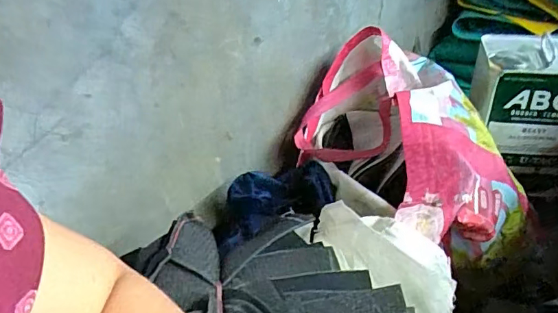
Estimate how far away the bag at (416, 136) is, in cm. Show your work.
Endpoints: (320, 85), (528, 215)
Actual size ≈ 32.1 cm
Apparent size = √((528 − 320)² + (215 − 85)²) = 245 px
Focal length ≈ 500 px
Depth = focal length × actual size ÷ apparent size = 500 × 32.1 ÷ 245 = 65.5 cm
